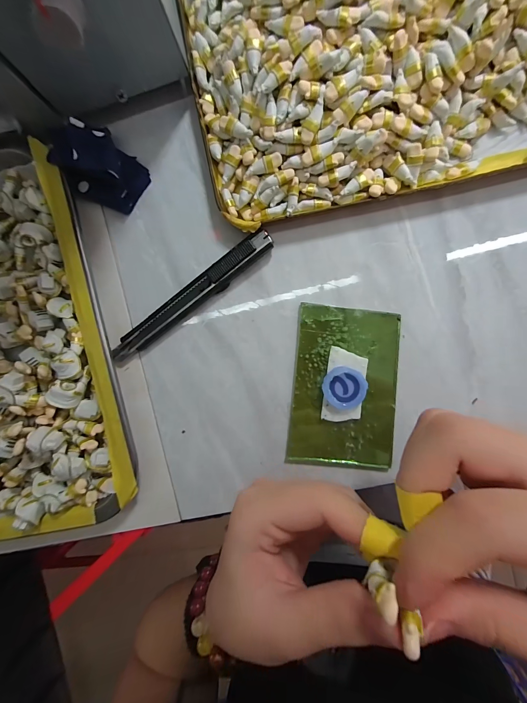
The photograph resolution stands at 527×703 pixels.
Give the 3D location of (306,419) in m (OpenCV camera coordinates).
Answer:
(0.029, 0.045, 0.190)

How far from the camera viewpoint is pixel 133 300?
0.665 feet

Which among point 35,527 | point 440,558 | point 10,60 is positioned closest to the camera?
point 440,558

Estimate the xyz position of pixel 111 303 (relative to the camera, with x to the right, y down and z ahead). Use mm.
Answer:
(-108, -34, 203)

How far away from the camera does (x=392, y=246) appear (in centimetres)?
18.4

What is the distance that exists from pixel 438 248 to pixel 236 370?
0.154 metres

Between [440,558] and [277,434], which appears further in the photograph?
[277,434]

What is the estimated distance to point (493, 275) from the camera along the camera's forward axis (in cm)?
17.9

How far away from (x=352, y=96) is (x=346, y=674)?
315 millimetres

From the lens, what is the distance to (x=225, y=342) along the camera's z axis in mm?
197

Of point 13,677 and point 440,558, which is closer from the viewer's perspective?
point 440,558

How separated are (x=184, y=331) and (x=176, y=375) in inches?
1.27

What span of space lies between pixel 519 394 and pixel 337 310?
12.6 cm

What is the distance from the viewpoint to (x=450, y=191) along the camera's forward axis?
179mm

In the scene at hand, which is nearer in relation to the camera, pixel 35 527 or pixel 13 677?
pixel 35 527

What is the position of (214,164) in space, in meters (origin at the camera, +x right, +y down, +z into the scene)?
(-0.032, -0.121, 0.183)

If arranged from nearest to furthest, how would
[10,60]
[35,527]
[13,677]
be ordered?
1. [10,60]
2. [35,527]
3. [13,677]

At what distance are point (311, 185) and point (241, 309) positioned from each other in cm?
8.7

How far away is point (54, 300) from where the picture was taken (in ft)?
0.617

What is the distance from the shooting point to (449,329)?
0.183m

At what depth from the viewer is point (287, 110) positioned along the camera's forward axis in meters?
0.160

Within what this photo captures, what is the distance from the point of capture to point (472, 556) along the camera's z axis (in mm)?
84

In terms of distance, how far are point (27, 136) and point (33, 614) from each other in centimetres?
73.4
